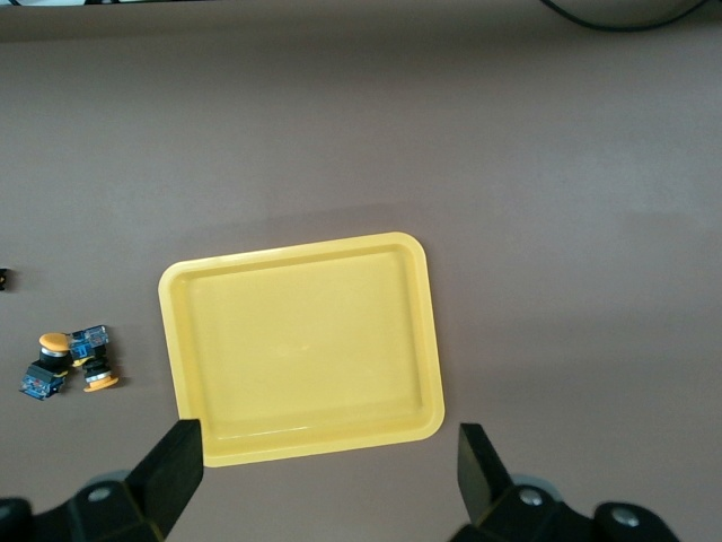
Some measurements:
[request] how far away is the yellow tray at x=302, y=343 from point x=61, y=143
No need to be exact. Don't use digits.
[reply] forty centimetres
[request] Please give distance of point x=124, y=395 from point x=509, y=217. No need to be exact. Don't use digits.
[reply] fifty-six centimetres
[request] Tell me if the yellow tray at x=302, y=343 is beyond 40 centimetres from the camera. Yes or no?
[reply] yes
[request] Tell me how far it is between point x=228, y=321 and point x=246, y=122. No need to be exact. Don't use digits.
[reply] twenty-six centimetres
